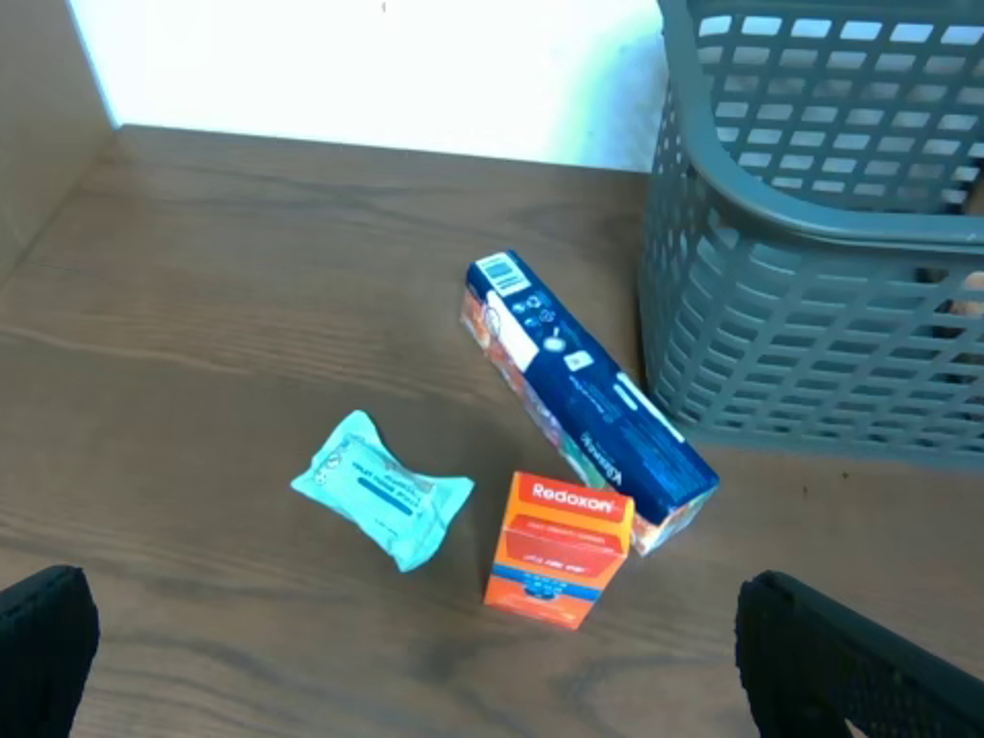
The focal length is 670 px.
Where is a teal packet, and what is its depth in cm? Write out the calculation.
Pixel: (400, 503)
Endpoints: (327, 441), (443, 531)
Span in pixels = sqrt((443 - 327)^2 + (531 - 441)^2) = 147 px
Physical span ≈ 11.7 cm
Distance = focal length * physical span / span in pixels = 670 * 11.7 / 147 = 53.3 cm
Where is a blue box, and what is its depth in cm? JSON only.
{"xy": [628, 454], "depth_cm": 47.0}
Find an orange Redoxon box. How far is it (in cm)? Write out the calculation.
Pixel: (564, 540)
Endpoints: (501, 537), (618, 565)
Span in pixels = sqrt((618 - 501)^2 + (565 - 537)^2) = 120 px
Physical span ≈ 6.6 cm
Distance = focal length * physical span / span in pixels = 670 * 6.6 / 120 = 36.9 cm
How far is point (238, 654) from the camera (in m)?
0.465
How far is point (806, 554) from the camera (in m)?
0.498
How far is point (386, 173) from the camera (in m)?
0.774
